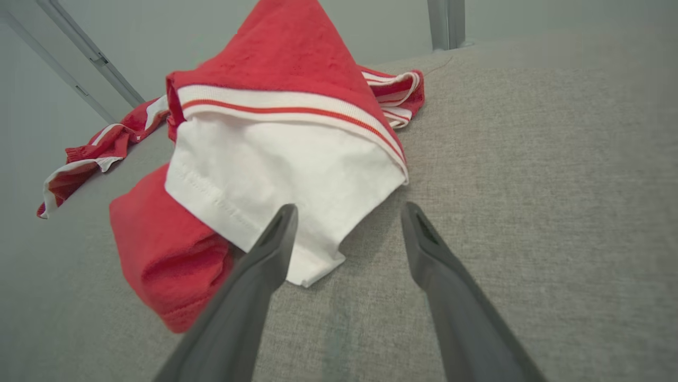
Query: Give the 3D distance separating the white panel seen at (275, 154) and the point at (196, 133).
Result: 41 mm
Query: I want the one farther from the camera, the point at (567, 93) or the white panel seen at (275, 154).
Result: The point at (567, 93)
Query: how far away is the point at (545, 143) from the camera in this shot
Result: 153 mm
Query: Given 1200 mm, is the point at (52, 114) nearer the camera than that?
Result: Yes
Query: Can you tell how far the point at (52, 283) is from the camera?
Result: 242 mm
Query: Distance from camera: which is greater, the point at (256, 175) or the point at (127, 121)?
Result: The point at (127, 121)
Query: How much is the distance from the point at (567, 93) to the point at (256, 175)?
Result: 214 mm
